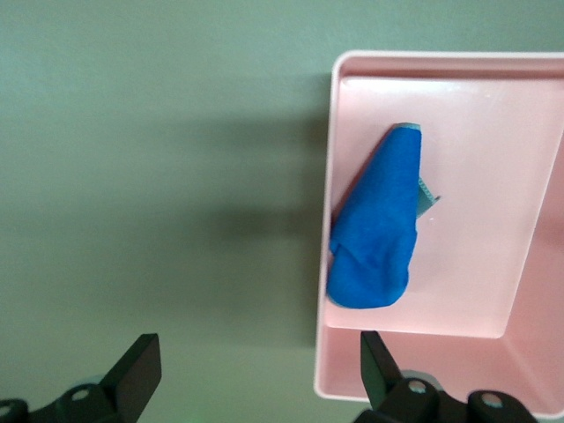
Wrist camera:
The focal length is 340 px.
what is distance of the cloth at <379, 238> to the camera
34.9cm
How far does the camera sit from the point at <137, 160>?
38.5cm
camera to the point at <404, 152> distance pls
32.7cm
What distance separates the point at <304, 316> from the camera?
43.4cm
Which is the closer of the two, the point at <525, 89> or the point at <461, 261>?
the point at <525, 89>
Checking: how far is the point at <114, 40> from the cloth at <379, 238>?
33.7cm
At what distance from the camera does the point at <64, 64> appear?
35.6cm
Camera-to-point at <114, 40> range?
34.4cm
